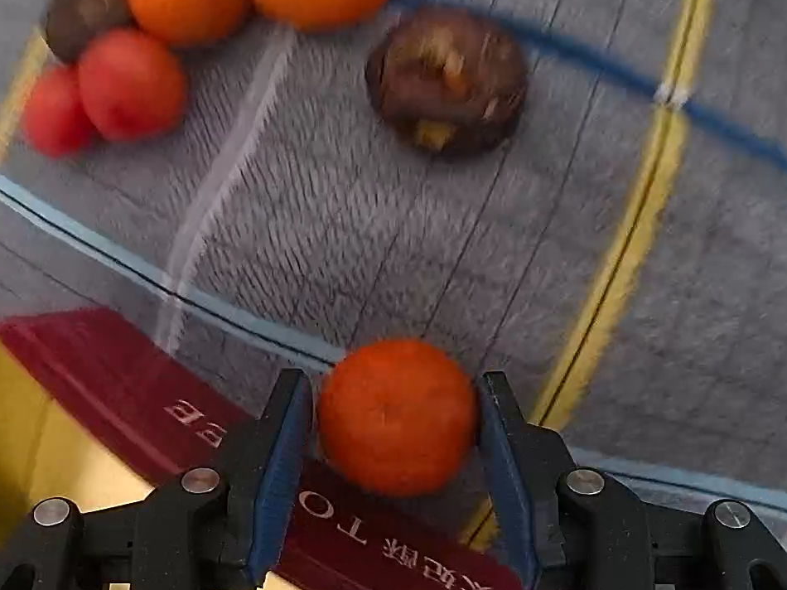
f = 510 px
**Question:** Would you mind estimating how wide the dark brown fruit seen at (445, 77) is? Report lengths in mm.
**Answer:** 37 mm

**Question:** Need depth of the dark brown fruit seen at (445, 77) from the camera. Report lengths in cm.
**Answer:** 10.9 cm

